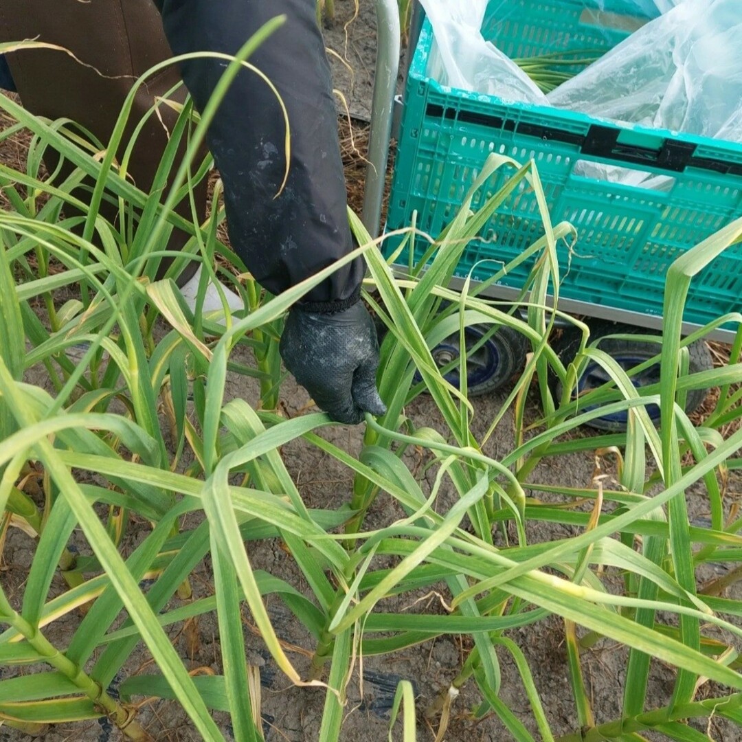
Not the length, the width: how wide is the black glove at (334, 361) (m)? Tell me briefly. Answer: The width of the black glove at (334, 361) is 0.09 m.
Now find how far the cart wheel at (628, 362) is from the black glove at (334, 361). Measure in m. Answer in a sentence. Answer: In the real scene, the black glove at (334, 361) and the cart wheel at (628, 362) are separated by 0.51 m, point to point.
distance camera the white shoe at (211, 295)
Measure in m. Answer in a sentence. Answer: From the lens, the white shoe at (211, 295) is about 1.43 m away.
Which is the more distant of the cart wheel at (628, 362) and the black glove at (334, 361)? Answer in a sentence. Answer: Between the cart wheel at (628, 362) and the black glove at (334, 361), the one lying at greater depth is the cart wheel.
